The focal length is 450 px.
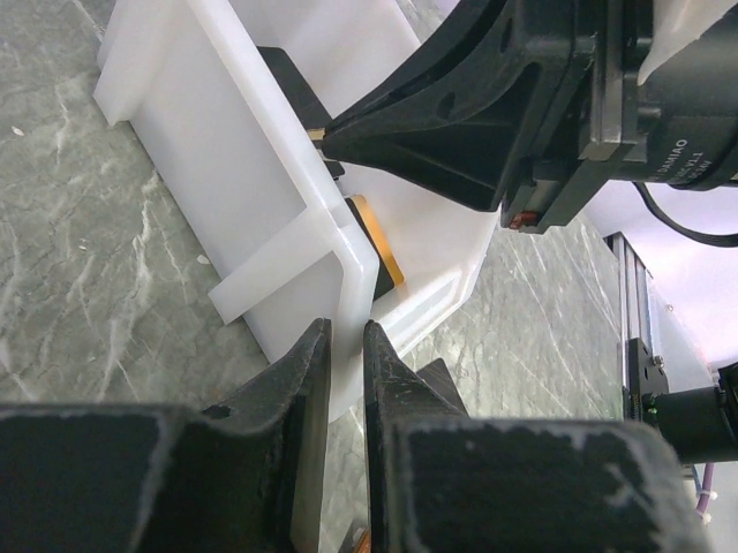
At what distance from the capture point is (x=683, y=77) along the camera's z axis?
0.117 m

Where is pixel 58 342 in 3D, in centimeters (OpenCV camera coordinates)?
(-9.7, 2.0, 14.0)

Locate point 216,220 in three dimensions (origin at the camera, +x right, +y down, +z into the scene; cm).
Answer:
(-5.8, -2.2, 17.2)

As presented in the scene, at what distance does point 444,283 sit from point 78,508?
0.646 ft

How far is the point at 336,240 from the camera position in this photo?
12.9 centimetres

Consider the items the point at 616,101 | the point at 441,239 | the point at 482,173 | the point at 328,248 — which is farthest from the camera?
the point at 441,239

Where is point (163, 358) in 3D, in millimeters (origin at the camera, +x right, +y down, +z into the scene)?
(-73, 28, 159)

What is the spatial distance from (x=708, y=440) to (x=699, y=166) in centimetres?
34.9

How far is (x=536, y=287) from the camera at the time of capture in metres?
0.385

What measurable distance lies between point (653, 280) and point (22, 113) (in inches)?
28.75

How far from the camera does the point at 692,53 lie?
4.50 inches

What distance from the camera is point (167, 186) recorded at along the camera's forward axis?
184 mm

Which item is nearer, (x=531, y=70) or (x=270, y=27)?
(x=531, y=70)

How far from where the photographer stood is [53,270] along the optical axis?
14.6 centimetres

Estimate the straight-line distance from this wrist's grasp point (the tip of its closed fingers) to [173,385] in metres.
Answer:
0.073

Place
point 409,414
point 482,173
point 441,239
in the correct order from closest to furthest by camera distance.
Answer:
point 409,414 → point 482,173 → point 441,239

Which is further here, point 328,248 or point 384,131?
point 384,131

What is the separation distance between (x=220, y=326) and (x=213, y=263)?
0.086ft

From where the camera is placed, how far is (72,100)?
17.2 cm

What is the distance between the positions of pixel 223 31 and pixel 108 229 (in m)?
0.082

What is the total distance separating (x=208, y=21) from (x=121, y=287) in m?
0.092

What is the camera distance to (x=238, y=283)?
165 millimetres

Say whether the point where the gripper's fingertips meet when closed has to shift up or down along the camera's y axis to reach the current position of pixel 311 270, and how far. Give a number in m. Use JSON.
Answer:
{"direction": "up", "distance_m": 0.022}

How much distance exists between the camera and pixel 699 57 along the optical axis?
11.4 cm

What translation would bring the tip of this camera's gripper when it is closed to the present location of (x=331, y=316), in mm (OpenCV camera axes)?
(-13, -7, 0)

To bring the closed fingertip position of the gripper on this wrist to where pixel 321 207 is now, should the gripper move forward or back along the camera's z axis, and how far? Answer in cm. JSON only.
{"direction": "back", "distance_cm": 2.1}
